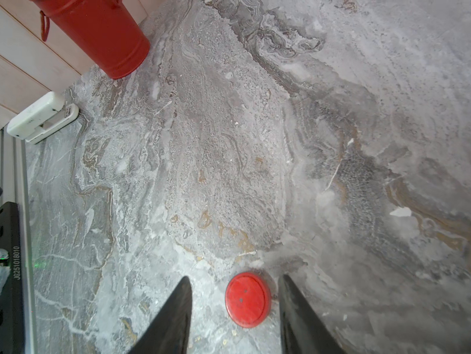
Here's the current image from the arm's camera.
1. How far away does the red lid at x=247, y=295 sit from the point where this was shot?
14.4 cm
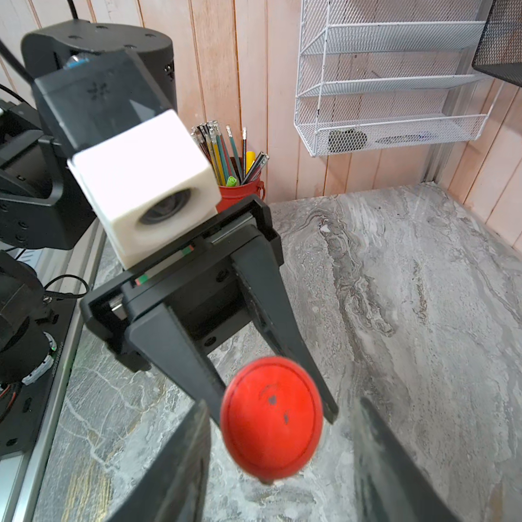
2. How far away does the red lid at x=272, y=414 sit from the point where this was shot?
9.8 cm
